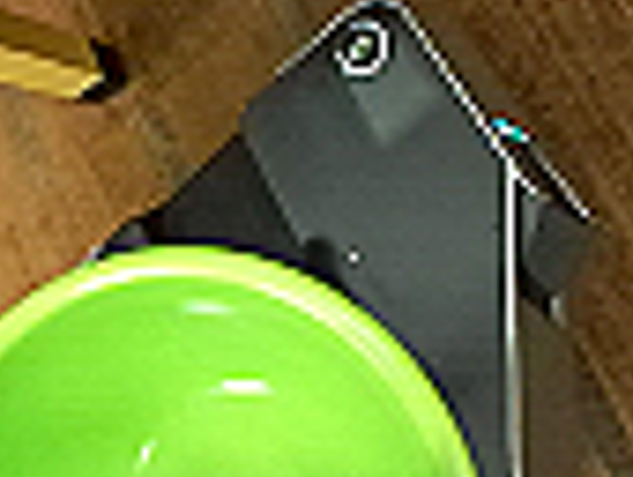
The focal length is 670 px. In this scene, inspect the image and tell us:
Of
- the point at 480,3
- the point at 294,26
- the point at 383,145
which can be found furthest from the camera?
the point at 294,26

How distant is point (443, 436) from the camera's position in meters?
0.14

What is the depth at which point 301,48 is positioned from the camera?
1.03 m

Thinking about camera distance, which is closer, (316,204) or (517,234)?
(517,234)

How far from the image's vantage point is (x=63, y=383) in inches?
6.91

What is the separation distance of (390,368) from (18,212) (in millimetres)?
1351

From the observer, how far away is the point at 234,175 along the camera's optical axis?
2.658 ft

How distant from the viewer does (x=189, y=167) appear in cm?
114.0

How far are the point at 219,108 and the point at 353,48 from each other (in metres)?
0.48

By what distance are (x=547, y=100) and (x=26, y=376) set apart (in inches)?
31.75

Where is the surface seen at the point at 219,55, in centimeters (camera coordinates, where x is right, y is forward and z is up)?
(-15.5, 110.6, 29.6)

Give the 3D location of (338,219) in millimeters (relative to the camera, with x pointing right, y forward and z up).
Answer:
(24, 680, 19)

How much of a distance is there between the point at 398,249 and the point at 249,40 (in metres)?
0.57

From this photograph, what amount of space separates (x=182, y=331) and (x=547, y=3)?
0.82 meters

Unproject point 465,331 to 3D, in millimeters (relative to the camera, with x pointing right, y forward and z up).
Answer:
(135, 599, -84)

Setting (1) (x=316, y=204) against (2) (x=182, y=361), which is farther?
(1) (x=316, y=204)

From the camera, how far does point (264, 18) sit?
1.06m

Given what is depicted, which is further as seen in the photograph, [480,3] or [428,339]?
[480,3]

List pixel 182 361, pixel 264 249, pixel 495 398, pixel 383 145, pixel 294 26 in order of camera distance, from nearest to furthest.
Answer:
1. pixel 182 361
2. pixel 495 398
3. pixel 383 145
4. pixel 264 249
5. pixel 294 26

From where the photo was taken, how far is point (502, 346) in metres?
0.58

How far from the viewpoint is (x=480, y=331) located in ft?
1.94

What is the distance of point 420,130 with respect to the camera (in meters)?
0.63

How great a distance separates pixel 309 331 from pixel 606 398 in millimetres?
782
